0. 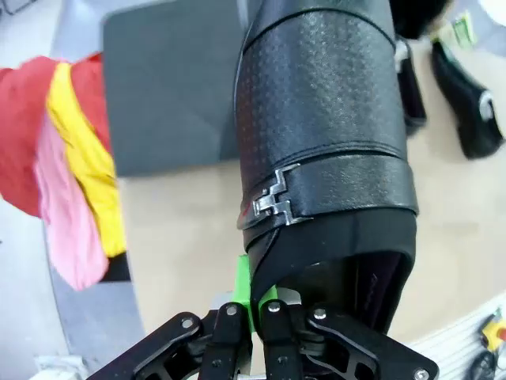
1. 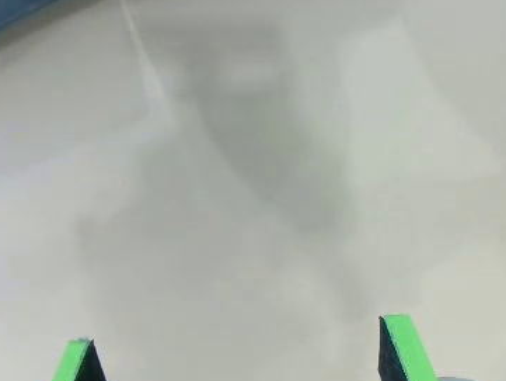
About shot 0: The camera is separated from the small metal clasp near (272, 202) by 0.113m.
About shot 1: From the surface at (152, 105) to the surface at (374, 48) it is 0.128m.
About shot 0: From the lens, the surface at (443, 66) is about 0.463m away.
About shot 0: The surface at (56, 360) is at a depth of 1.187m.
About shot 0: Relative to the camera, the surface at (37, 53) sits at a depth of 1.339m.
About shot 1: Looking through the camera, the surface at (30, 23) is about 0.260m away.
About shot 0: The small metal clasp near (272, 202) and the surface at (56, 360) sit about 1.852m from each other.
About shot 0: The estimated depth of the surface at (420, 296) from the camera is 0.446m.
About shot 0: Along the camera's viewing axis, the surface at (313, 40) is 0.112m out.
